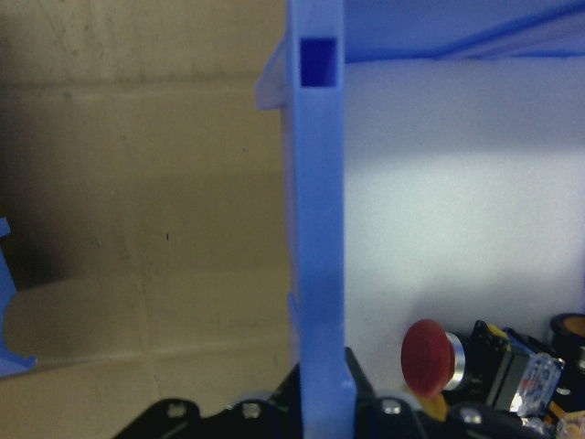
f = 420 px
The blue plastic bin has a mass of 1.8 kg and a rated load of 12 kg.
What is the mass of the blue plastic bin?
The mass of the blue plastic bin is 1.8 kg.
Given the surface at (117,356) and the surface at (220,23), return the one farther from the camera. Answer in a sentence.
It would be the surface at (117,356).
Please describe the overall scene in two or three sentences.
The photo looks down on a blue plastic divider or wall that separates a brown, cardboard-like surface on the left from a white-bottomed compartment on the right. Several small parts, including a round red-topped piece and black and clear components, are gathered in the lower right of the compartment. Dark gripper parts with visible screws are at the bottom edge.
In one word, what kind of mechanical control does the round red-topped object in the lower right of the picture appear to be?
Button
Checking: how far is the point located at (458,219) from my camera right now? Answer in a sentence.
It's about 9 inches away.
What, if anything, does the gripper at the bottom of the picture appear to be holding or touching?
The gripper's dark parts are on either side of the blue plastic wall, but it is not clear whether they are touching or holding it.
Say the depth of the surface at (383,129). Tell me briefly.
8 inches or so.
